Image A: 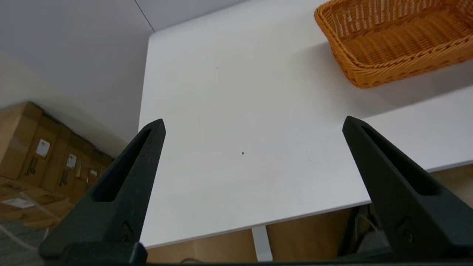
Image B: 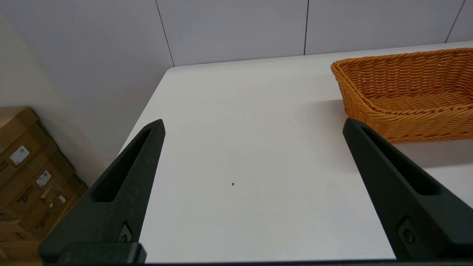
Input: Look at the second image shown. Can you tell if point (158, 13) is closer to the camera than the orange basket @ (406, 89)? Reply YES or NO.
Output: NO
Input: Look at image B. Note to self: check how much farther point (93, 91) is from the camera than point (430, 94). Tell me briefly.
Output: Just about 29.5 centimetres.
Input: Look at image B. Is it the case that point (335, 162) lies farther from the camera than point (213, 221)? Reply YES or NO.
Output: YES
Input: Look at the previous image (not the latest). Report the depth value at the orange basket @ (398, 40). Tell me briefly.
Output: Around 45.4 centimetres.
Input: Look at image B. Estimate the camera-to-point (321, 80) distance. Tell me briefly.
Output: It's about 58.7 centimetres away.
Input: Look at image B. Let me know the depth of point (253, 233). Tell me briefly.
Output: Approximately 30.4 centimetres.
